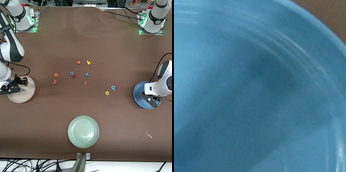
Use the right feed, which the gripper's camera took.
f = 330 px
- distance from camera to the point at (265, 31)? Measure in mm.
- ~150 mm
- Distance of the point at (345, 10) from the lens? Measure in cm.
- ~17.4 cm
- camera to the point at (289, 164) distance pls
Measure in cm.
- ~17.5 cm
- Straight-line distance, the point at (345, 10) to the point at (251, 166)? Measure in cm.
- ~9.0 cm
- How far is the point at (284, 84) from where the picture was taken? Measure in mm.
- ~163 mm
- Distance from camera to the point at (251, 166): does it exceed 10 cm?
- yes
